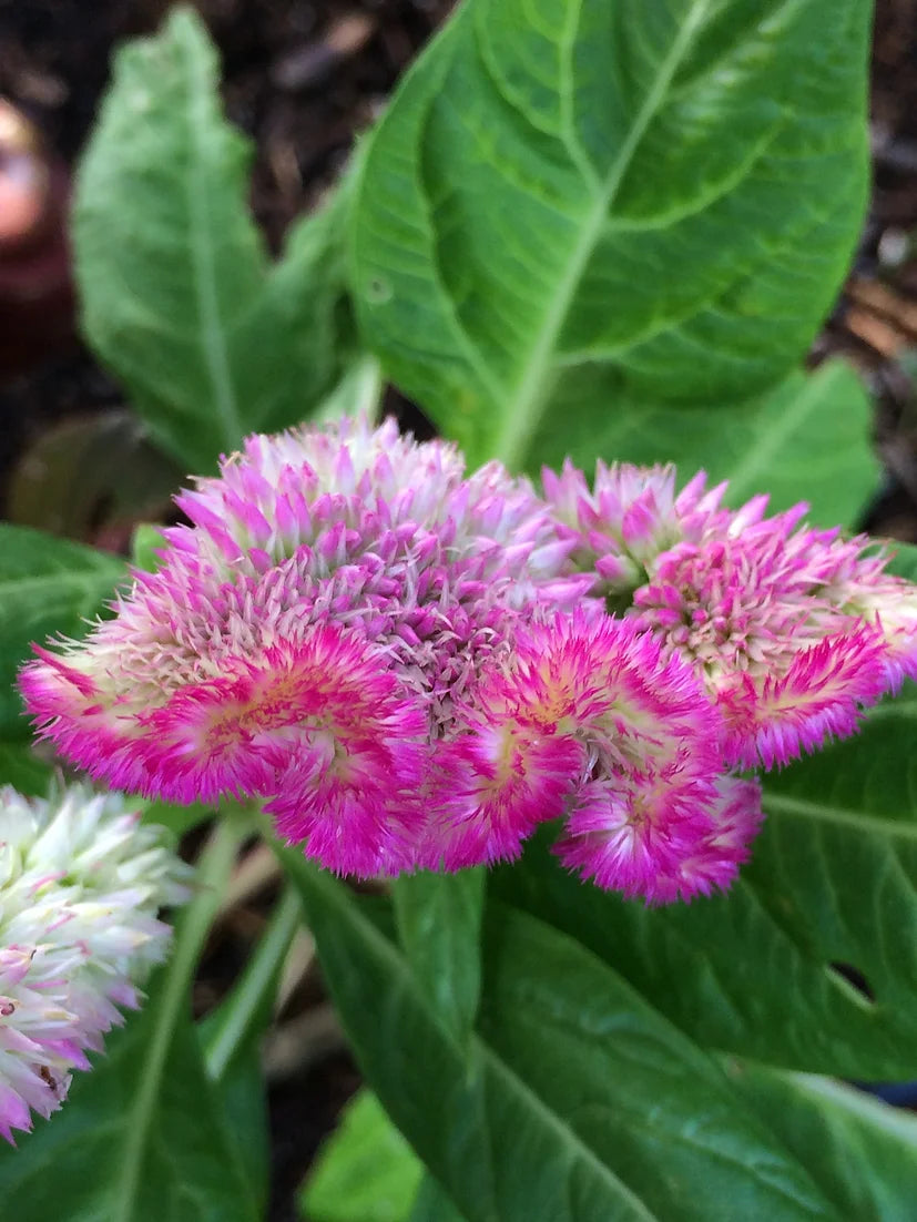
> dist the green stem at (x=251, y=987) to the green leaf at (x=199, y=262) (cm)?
10.0cm
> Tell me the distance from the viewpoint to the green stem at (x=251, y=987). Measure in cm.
20.5cm
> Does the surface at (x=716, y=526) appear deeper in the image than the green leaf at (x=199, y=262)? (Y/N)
N
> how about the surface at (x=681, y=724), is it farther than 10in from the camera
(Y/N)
N
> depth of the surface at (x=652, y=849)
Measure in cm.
12.9cm
